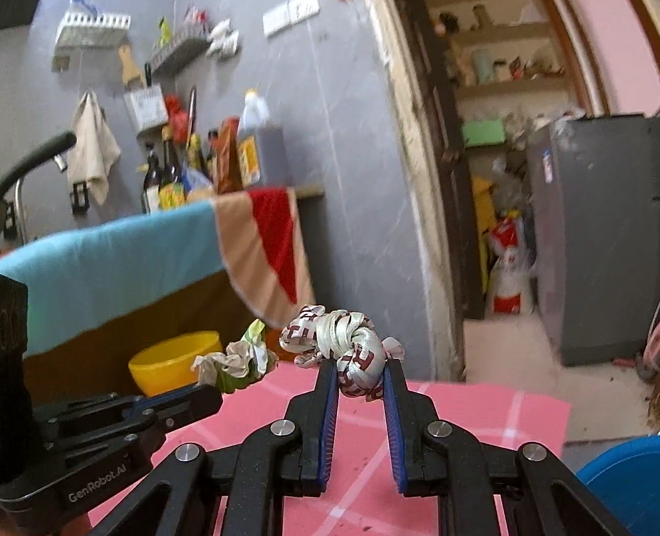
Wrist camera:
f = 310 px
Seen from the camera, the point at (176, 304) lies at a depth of 436mm.
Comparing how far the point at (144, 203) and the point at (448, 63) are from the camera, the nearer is the point at (144, 203).
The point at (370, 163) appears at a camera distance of 661mm.
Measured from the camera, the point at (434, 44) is 1174mm away.
